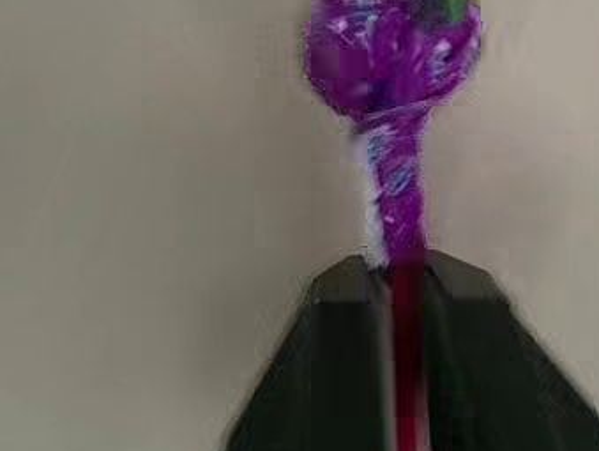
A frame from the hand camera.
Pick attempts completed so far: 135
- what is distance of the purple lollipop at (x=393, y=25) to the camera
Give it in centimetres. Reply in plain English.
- The camera is 8.5 cm from the purple lollipop at (x=393, y=25).
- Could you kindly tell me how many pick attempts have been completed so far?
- 135 pick attempts
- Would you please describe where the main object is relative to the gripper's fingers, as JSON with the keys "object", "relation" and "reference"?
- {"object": "purple lollipop", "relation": "between", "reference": "black gripper fingers"}
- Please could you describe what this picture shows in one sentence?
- A lollipop in a shiny purple wrapper, with a reddish stick, is held between two dark gripper fingers against a plain beige-grey background.
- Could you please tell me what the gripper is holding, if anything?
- The gripper is holding a lollipop in a purple wrapper.
